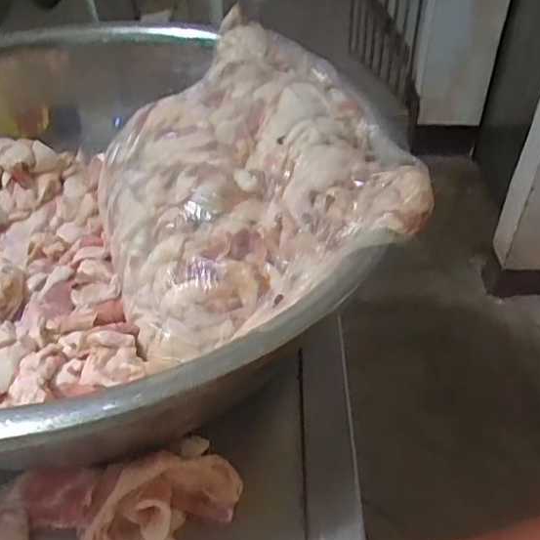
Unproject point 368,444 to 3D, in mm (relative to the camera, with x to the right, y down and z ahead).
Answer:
(257, 456, 1490)

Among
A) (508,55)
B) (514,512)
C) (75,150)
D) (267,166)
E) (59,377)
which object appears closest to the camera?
(59,377)

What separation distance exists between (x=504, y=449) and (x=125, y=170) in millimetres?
1260

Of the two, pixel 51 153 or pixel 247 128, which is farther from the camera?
pixel 51 153

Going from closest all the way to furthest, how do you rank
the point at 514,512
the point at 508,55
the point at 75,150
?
the point at 75,150 < the point at 514,512 < the point at 508,55

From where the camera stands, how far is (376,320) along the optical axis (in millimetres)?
1583

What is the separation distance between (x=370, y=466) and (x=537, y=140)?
0.93 meters

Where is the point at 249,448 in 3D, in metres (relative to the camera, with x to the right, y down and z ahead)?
(-0.022, 0.192, 0.611)

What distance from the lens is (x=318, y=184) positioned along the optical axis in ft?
1.95

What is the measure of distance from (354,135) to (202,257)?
23.5 cm

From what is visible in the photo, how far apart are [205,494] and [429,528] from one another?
42.24 inches

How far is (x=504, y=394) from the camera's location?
1551 mm

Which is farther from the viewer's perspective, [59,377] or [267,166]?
[267,166]

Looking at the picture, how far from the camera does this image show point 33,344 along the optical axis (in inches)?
24.18

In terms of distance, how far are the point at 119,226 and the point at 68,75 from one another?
10.02 inches

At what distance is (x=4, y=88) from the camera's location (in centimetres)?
84.1

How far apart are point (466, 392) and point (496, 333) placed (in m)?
0.22

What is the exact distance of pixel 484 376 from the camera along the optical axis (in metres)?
1.57

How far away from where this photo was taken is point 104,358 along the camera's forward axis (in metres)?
0.55

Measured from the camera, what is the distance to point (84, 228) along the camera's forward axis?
0.82 m

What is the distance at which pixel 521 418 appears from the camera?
1525mm

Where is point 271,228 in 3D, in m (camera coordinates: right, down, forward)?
(0.002, -0.043, 0.583)

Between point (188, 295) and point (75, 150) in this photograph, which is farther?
point (75, 150)
